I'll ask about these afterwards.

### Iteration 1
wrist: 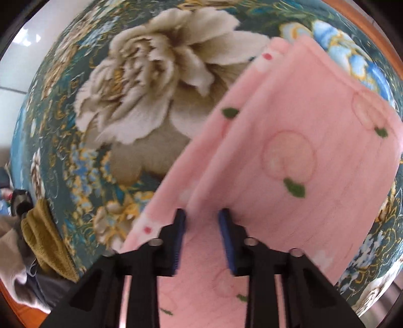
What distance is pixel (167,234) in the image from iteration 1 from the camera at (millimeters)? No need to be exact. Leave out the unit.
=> 86

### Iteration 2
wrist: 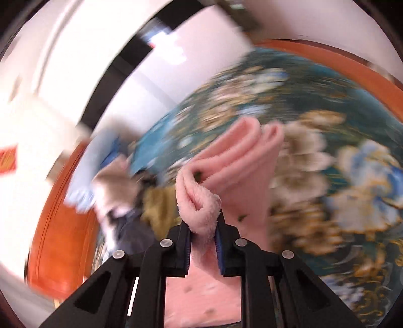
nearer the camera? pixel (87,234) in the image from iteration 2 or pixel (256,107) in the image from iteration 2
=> pixel (256,107) in the image from iteration 2
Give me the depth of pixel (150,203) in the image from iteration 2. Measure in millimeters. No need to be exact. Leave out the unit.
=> 521
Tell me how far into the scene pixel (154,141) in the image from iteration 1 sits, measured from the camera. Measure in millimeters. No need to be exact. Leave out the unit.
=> 141
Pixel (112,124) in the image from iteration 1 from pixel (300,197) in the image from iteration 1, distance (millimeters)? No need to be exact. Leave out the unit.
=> 204
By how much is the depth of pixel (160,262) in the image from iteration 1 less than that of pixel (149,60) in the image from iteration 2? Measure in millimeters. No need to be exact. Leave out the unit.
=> 1089
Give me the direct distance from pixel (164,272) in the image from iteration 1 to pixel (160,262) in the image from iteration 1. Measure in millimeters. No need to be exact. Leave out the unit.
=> 6
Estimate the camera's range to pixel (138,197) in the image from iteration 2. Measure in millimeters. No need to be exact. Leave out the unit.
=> 547
